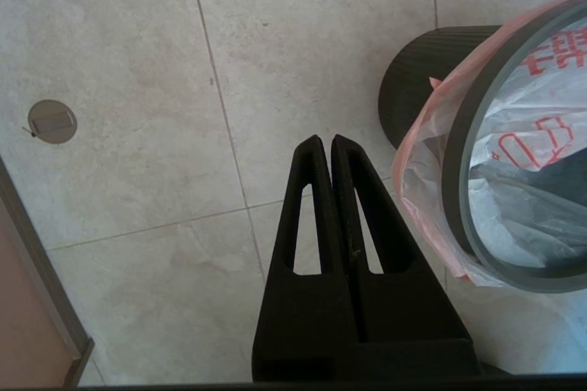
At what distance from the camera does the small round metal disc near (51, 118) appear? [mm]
That's 533 mm.
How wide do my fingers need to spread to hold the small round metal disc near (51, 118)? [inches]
Around 2.3 in, I'd say.
